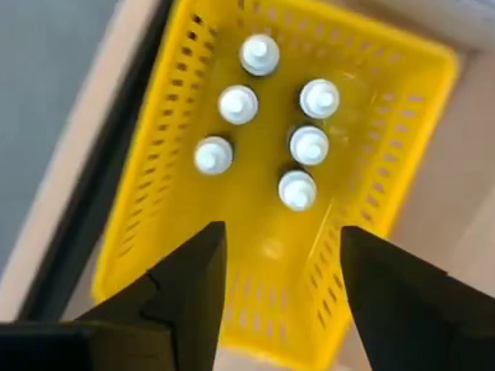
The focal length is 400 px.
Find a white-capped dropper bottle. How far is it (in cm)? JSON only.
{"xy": [259, 52], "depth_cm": 17.2}
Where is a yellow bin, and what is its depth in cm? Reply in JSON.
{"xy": [391, 71], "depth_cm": 18.9}
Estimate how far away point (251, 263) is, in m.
0.231
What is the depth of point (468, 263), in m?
0.228
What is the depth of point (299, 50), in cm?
20.1
